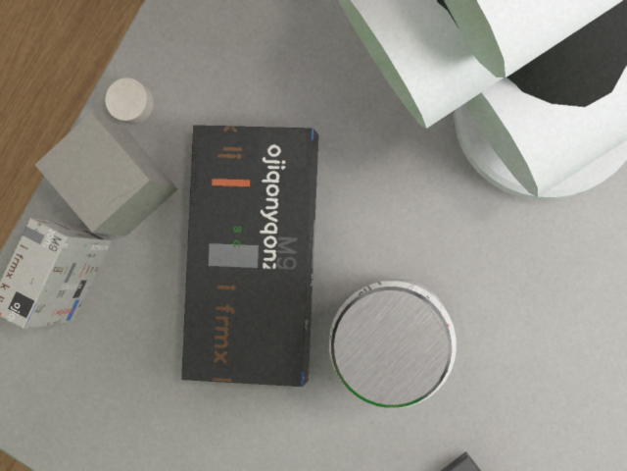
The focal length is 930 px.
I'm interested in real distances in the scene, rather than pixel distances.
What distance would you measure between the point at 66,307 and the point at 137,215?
3.18 inches

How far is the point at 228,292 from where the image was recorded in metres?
0.629

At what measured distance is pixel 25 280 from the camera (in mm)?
591

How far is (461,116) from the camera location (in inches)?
24.15

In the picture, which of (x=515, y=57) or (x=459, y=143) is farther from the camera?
(x=459, y=143)

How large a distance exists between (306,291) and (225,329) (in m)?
0.060

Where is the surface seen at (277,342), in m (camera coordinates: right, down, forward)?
(-0.024, 0.072, 0.624)

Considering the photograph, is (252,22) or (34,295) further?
(252,22)

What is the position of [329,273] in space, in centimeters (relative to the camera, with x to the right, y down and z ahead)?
(1.1, 2.6, 65.5)

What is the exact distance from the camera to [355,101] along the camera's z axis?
2.156ft

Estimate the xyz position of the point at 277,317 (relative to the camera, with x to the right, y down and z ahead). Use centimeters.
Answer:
(-2.4, 5.5, 62.4)

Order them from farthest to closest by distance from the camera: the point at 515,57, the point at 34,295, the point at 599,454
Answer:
the point at 599,454 → the point at 34,295 → the point at 515,57

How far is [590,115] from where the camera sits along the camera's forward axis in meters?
0.495

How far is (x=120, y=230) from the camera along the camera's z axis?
2.129 ft

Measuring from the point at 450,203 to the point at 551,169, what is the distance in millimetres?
143

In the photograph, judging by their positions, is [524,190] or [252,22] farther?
[252,22]

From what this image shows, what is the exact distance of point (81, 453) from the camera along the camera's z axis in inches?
26.44

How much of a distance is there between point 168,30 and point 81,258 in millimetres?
177

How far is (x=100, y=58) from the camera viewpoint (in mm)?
1360

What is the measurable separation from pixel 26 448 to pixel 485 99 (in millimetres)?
416

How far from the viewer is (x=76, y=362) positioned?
67.4cm

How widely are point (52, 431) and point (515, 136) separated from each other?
397 mm

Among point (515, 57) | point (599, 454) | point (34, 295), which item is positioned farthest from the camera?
point (599, 454)
